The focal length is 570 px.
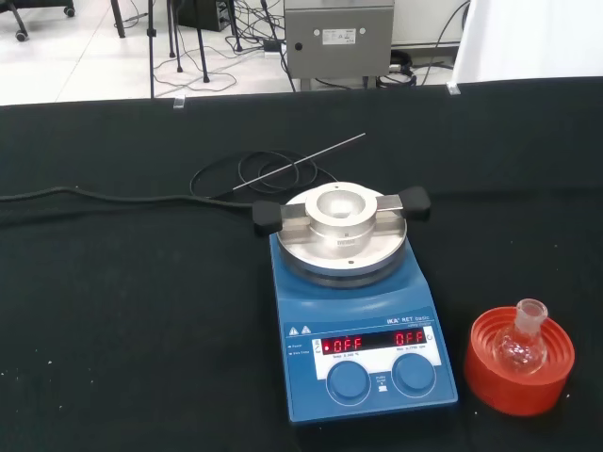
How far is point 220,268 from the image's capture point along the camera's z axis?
0.707m

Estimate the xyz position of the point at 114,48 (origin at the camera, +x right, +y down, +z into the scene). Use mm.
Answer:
(-984, -929, 3012)

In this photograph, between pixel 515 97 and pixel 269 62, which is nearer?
pixel 515 97

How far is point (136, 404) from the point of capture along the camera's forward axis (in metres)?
0.566

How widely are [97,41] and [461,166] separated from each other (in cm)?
273.0

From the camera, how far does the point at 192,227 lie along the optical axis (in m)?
0.769

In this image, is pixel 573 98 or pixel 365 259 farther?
pixel 573 98

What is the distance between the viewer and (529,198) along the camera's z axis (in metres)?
0.807

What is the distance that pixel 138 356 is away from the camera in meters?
0.609

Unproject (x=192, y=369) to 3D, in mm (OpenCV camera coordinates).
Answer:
(-115, 147, 595)

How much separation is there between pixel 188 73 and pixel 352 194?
235.4 centimetres

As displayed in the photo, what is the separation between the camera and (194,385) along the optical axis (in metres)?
0.581

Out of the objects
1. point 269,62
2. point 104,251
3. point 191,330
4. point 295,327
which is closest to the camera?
point 295,327

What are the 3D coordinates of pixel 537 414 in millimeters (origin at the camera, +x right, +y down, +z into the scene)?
(220, 178, 549)

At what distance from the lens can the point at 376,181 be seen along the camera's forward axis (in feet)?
2.764

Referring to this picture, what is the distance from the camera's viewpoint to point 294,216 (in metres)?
0.614

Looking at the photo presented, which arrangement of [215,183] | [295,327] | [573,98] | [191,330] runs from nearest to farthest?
1. [295,327]
2. [191,330]
3. [215,183]
4. [573,98]

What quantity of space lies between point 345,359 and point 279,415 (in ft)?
0.274

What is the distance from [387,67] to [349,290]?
2.033 metres

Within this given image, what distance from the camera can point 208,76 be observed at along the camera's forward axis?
2.764 metres

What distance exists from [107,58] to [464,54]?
1.895 meters

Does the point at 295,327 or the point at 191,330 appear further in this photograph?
the point at 191,330

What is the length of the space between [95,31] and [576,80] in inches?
109.78
